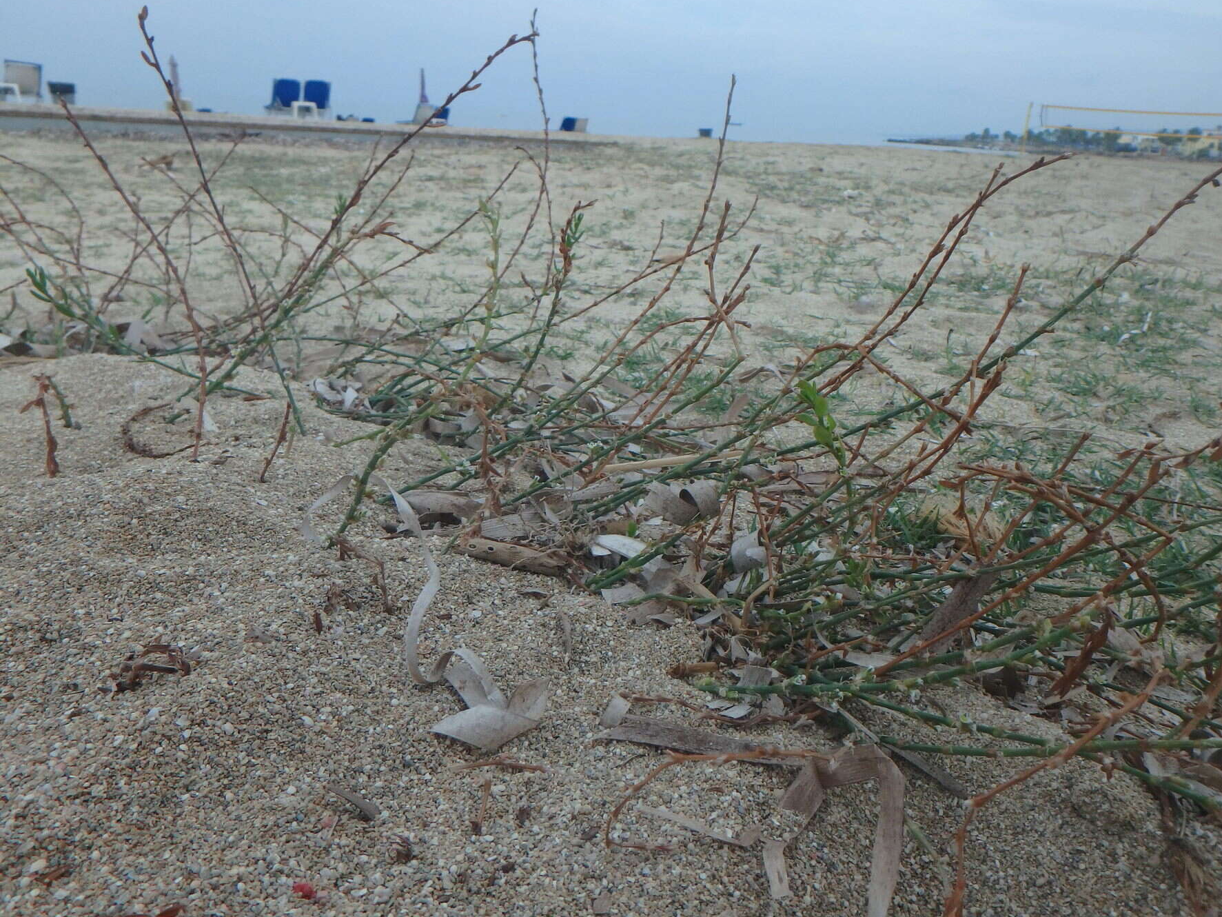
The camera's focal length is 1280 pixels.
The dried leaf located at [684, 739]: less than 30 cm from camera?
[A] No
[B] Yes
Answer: [A] No
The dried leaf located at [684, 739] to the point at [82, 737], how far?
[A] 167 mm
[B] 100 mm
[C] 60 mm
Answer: [A] 167 mm
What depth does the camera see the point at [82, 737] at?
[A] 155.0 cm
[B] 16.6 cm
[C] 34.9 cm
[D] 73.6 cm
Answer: [C] 34.9 cm
